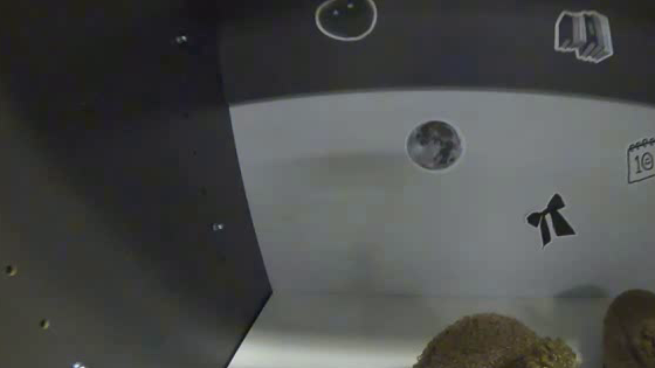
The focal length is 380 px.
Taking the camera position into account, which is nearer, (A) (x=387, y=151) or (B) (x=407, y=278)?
(A) (x=387, y=151)

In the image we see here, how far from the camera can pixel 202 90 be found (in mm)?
265

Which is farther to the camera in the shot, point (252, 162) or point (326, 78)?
point (252, 162)

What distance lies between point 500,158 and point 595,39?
13.2cm

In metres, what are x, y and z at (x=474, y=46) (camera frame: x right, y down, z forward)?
(0.094, -0.114, 0.232)

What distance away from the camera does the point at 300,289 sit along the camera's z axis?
352 mm

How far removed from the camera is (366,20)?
24.4 centimetres

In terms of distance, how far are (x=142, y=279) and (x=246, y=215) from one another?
5.39 inches

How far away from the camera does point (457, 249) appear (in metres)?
0.293

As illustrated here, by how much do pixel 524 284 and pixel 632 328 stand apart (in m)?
0.131

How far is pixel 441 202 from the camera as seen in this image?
0.282 m

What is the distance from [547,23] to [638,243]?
22.6cm

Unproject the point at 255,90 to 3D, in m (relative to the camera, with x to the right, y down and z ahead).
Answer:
(-0.058, -0.085, 0.285)

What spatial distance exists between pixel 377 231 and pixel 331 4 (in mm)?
210

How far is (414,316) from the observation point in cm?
29.9

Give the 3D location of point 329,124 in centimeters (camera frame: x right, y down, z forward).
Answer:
(0.0, -5.1, 28.1)

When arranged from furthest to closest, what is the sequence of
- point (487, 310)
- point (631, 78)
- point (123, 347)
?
1. point (487, 310)
2. point (631, 78)
3. point (123, 347)

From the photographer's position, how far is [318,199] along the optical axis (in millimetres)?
308

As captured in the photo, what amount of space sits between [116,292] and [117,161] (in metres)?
0.080

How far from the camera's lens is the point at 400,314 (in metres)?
0.303

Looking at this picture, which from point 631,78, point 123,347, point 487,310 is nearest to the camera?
point 123,347

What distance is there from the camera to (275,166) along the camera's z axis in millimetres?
306
